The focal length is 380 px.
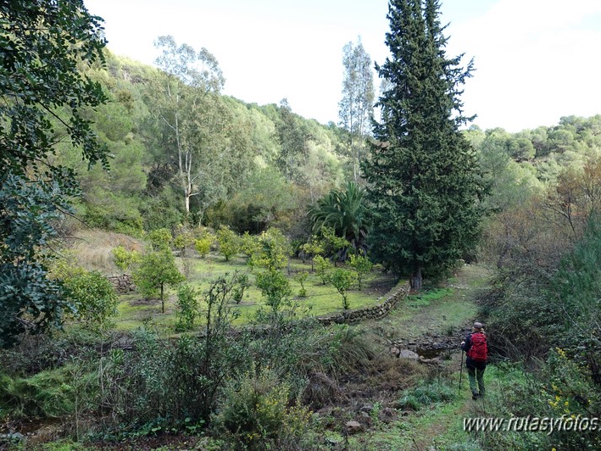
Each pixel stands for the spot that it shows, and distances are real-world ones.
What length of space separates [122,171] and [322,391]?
1821cm

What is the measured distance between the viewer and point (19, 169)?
3644 millimetres

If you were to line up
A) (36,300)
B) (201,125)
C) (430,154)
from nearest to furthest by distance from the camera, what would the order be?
(36,300) → (430,154) → (201,125)

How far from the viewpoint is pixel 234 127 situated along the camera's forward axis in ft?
112

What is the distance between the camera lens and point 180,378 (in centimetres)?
505

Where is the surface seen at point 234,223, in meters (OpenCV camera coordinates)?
(-5.08, -0.17, 29.60)

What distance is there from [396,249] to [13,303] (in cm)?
1265

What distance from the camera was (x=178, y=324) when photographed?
8.85m

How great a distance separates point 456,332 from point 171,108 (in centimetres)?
2733

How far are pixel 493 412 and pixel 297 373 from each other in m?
2.98

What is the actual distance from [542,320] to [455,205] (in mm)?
6952

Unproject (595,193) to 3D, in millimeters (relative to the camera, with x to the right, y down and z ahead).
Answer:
(10185, -1099, 12946)

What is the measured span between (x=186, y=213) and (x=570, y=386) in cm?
2789

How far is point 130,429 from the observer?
490 cm

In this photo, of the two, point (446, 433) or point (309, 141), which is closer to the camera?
point (446, 433)

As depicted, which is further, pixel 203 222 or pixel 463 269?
pixel 203 222

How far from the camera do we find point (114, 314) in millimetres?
9064

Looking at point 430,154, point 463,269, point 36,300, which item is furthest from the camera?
point 463,269

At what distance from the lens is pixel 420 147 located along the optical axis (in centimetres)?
1428

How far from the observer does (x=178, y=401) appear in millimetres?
5136

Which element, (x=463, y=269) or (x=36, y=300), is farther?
(x=463, y=269)

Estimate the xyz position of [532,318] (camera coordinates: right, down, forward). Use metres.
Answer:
(4.96, 1.98, 8.04)

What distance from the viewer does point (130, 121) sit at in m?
21.4
